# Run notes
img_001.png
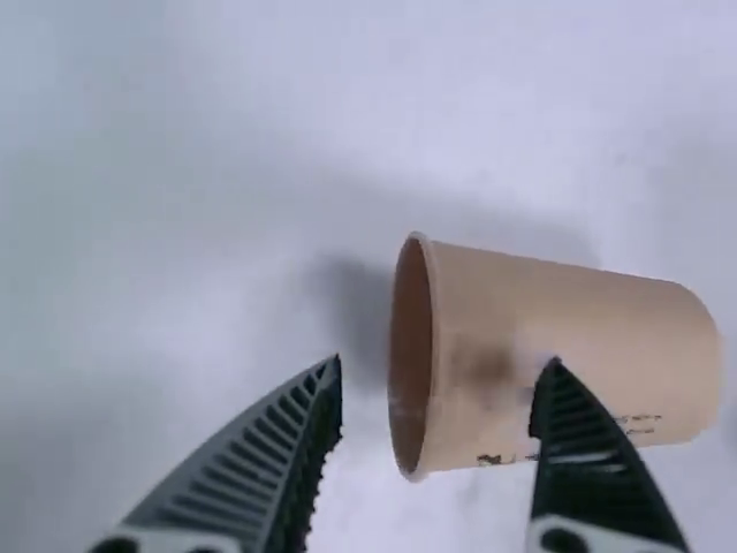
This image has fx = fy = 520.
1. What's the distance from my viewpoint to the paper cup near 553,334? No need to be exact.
Roughly 142 millimeters.
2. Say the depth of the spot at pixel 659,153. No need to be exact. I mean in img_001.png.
Roughly 208 millimeters.
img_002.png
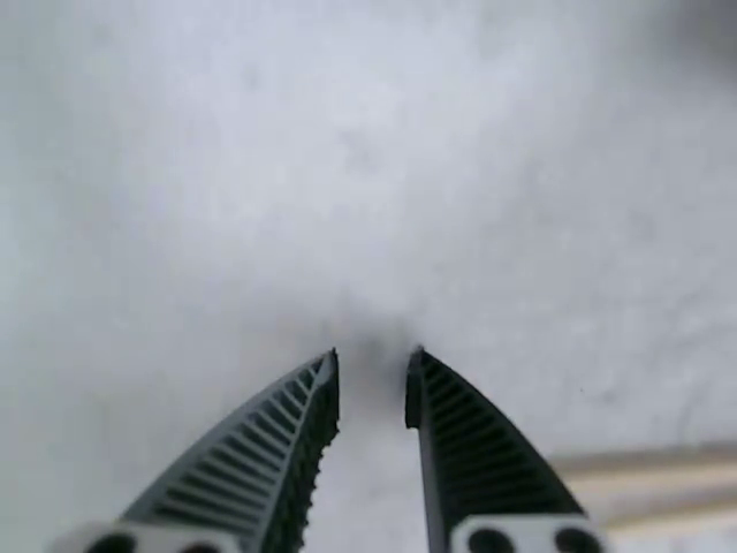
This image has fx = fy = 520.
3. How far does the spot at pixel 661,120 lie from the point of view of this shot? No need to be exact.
Roughly 130 millimeters.
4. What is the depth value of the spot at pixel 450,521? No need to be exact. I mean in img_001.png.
Roughly 202 millimeters.
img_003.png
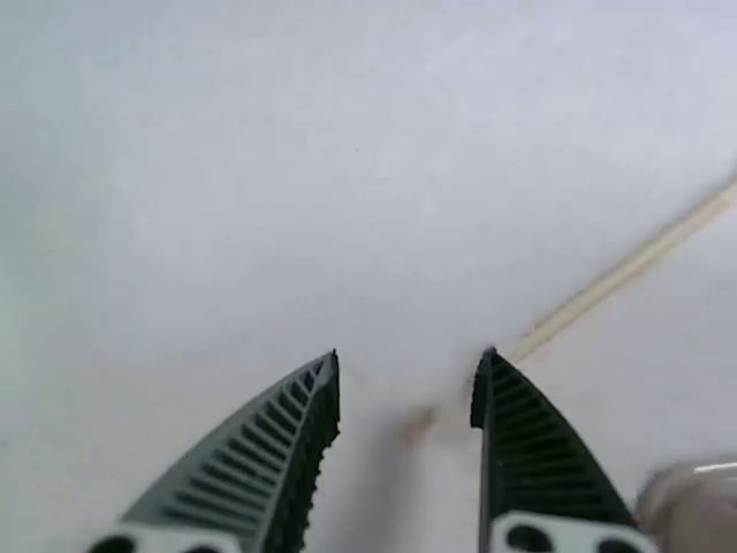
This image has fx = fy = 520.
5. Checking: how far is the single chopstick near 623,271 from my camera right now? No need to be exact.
Roughly 171 millimeters.
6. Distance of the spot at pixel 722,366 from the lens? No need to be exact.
Roughly 163 millimeters.
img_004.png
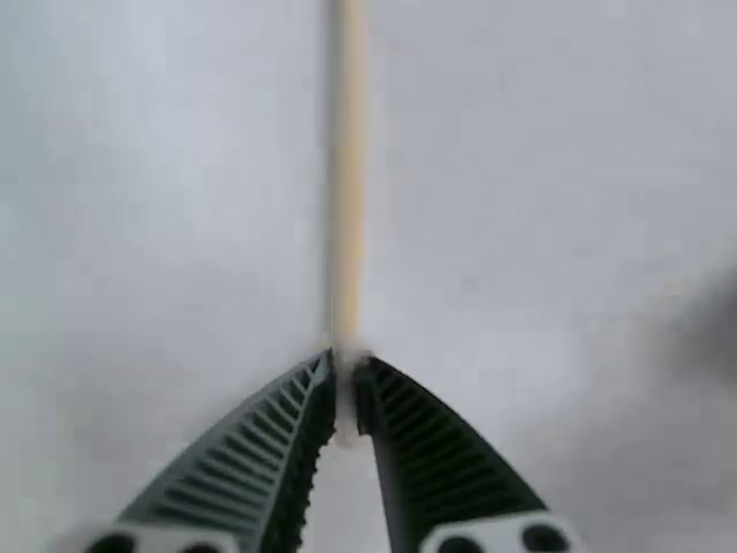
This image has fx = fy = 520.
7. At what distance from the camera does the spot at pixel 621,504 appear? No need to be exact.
Roughly 146 millimeters.
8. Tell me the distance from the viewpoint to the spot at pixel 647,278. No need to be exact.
Roughly 132 millimeters.
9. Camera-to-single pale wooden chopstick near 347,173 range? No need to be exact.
Roughly 132 millimeters.
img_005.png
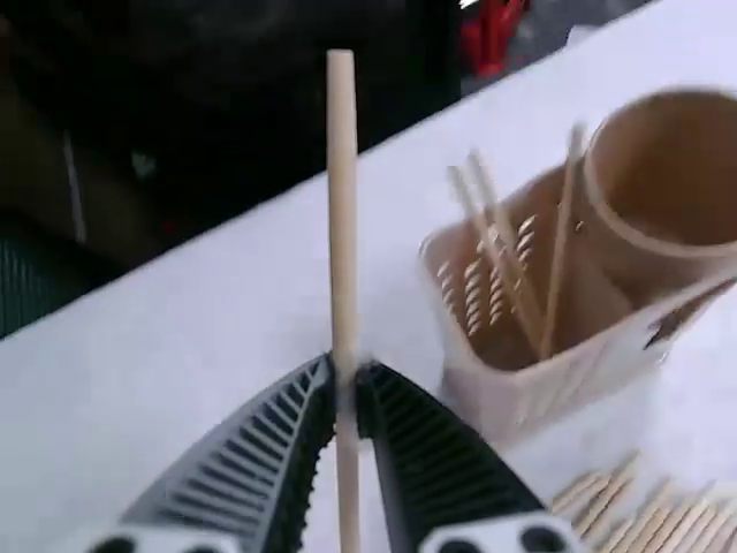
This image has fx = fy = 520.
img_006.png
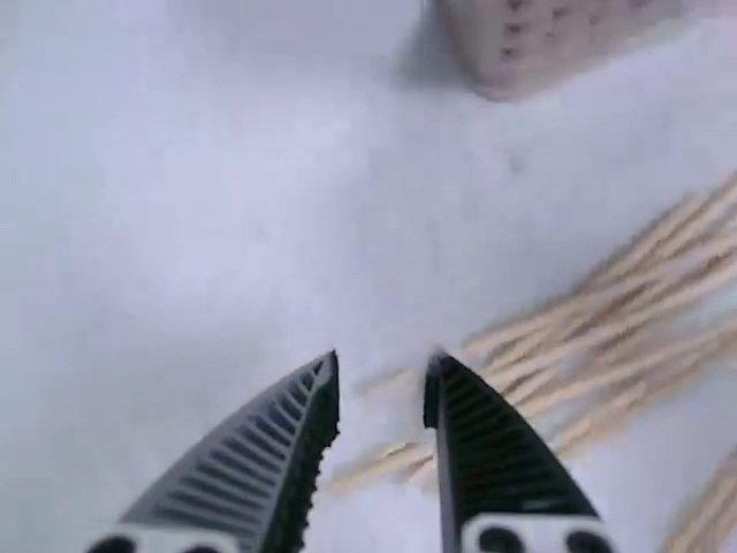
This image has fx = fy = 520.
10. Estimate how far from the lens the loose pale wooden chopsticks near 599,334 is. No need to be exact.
Roughly 218 millimeters.
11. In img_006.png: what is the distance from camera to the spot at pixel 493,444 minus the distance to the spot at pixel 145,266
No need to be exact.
Roughly -148 millimeters.
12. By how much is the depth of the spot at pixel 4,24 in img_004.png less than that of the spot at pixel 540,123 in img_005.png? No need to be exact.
296 millimeters.
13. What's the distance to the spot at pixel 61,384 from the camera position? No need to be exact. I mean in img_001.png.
Roughly 201 millimeters.
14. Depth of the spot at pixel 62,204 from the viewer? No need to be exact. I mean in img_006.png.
Roughly 255 millimeters.
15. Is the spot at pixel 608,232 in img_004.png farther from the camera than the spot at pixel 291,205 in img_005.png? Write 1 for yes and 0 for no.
0
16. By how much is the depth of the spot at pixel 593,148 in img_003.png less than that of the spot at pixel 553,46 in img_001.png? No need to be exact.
33 millimeters.
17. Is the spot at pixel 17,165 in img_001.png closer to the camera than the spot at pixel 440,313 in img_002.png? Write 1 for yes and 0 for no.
0
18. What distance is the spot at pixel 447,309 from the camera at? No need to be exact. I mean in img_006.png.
Roughly 227 millimeters.
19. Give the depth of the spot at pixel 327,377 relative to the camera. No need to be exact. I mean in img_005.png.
Roughly 123 millimeters.
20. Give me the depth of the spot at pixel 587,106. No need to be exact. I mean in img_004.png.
Roughly 124 millimeters.
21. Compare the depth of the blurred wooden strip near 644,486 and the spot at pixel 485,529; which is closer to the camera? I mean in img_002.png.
The spot at pixel 485,529.
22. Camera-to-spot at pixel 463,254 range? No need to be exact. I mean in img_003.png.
Roughly 171 millimeters.
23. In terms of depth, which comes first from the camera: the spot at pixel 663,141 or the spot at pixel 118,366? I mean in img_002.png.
The spot at pixel 663,141.
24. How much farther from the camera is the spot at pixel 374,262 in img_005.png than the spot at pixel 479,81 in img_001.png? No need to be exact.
196 millimeters.
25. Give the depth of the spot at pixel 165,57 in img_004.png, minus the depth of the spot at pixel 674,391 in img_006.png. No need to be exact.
-84 millimeters.
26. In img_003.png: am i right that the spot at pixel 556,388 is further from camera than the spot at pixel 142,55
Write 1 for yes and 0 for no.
0
